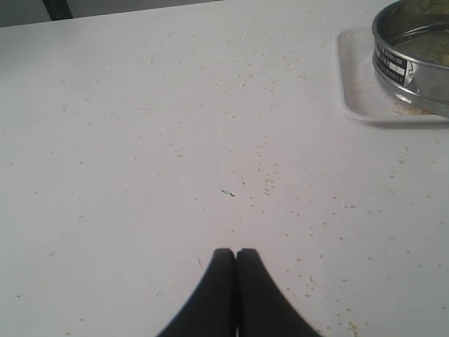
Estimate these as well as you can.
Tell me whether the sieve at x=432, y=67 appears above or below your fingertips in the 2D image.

Above.

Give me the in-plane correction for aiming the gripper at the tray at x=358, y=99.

Right: 13.2 cm, then up: 0.0 cm.

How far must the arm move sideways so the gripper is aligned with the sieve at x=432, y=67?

Right: 17.0 cm.

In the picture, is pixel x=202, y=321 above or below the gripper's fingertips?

Below.

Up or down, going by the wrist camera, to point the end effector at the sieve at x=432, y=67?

Up.

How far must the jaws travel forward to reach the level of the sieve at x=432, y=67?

Approx. 24.3 cm.

